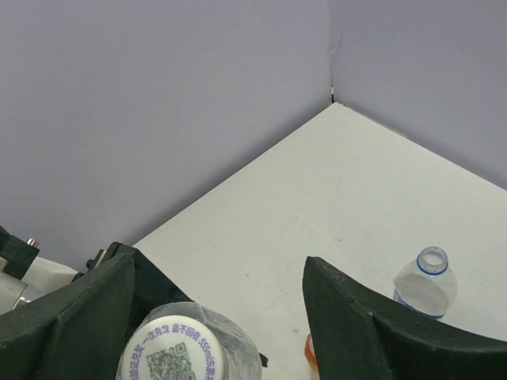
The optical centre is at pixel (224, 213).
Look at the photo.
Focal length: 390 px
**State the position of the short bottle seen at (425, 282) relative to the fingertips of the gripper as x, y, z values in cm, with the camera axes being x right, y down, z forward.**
(22.6, 5.9, 27.7)

